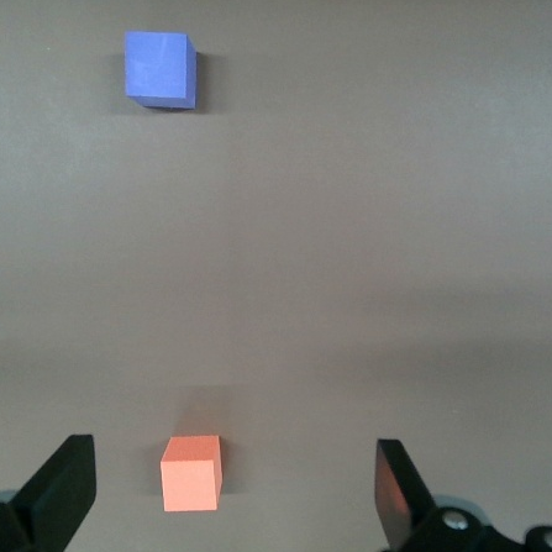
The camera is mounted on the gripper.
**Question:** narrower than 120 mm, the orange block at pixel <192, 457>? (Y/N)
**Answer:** Y

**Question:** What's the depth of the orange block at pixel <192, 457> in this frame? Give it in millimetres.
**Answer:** About 548 mm.

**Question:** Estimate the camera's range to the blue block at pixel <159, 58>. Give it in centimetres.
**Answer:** Roughly 46.1 cm.

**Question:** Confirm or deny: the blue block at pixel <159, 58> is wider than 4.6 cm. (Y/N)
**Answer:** Y

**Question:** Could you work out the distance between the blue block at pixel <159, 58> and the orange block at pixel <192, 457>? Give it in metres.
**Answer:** Approximately 0.430 m.

